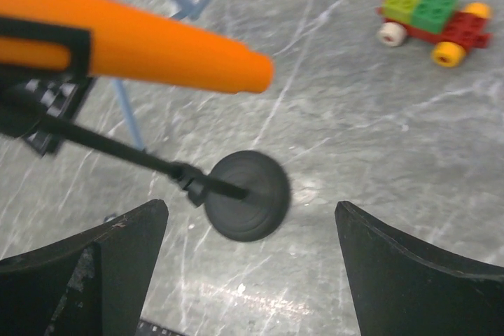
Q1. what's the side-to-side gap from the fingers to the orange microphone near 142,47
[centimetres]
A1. 4.6 centimetres left, approximately.

